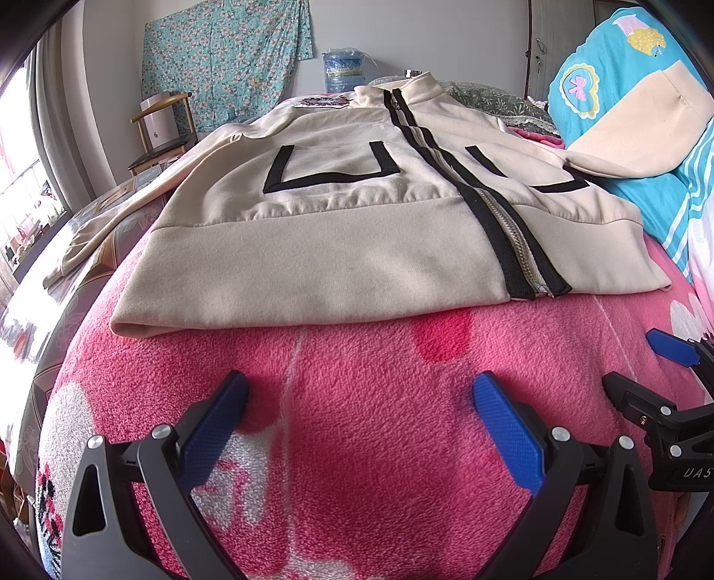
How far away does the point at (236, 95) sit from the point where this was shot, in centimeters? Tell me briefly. Somewhere near 236.1 centimeters.
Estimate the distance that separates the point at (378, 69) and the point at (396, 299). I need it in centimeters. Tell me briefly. roughly 187.6 centimeters
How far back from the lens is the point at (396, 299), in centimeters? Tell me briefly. Roughly 11.3 centimeters from the viewpoint.
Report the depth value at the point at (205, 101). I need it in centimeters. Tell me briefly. Around 259.9 centimeters.
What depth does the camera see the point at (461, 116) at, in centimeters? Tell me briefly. Roughly 34.7 centimeters.
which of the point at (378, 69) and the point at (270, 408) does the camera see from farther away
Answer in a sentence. That would be the point at (378, 69).
